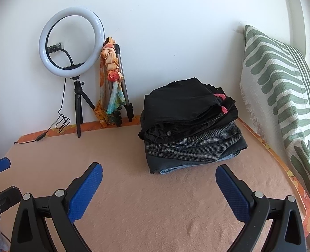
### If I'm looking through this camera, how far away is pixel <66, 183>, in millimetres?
Roughly 294 mm.

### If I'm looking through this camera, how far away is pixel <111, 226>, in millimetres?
Roughly 205 mm.

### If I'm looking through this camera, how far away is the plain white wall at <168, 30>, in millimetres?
Roughly 416 mm.

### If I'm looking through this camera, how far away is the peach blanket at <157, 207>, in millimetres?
Roughly 242 mm.

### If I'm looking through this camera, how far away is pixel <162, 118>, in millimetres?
Roughly 252 mm.

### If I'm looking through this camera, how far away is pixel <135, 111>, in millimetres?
Roughly 575 mm.

